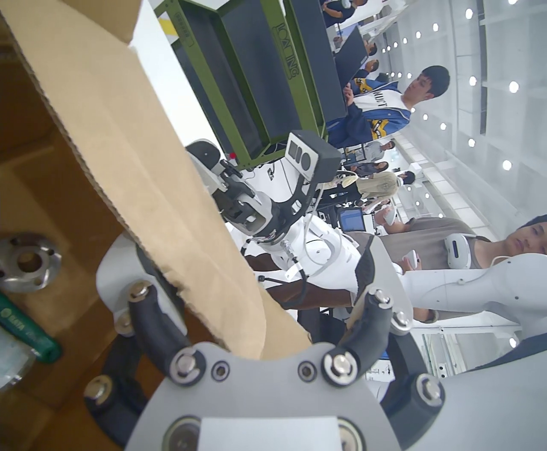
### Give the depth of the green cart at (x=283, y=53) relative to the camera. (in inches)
Approximately 26.0 in

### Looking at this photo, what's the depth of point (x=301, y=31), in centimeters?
Approximately 97.1 cm

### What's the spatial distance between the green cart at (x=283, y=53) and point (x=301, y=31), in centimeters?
Approximately 52.4 cm

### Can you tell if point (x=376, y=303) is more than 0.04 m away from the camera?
Yes

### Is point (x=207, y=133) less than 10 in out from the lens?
No

